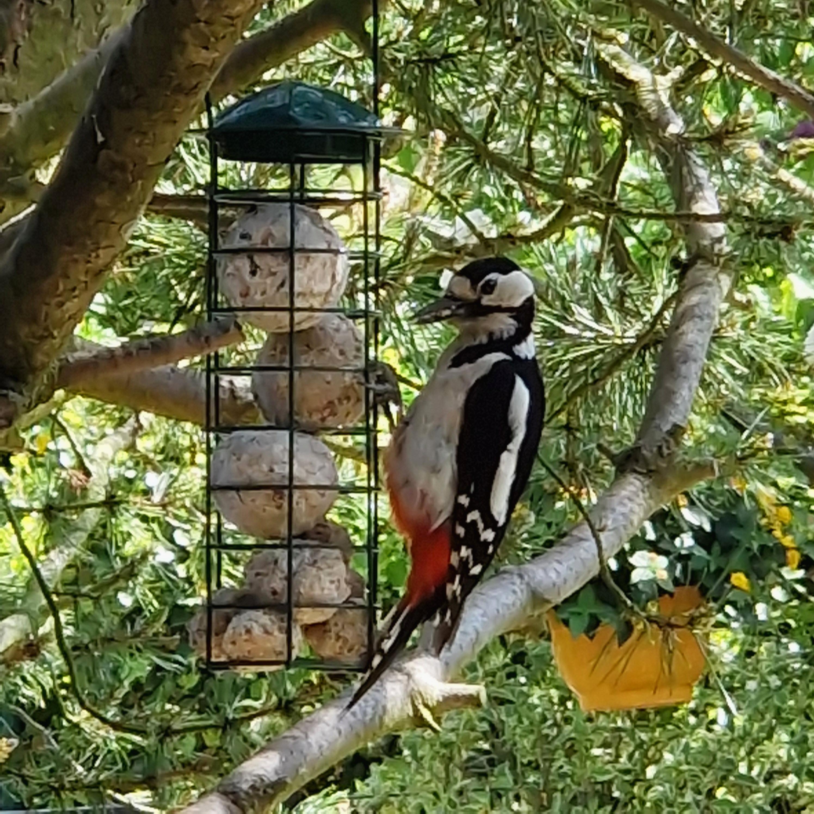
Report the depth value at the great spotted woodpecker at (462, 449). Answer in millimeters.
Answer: 1267
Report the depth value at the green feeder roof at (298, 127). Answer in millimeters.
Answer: 1066
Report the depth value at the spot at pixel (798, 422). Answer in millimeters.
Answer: 1384
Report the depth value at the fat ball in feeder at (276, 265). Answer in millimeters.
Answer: 1092
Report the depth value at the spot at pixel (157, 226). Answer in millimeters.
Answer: 1378
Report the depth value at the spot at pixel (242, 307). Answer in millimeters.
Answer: 1102
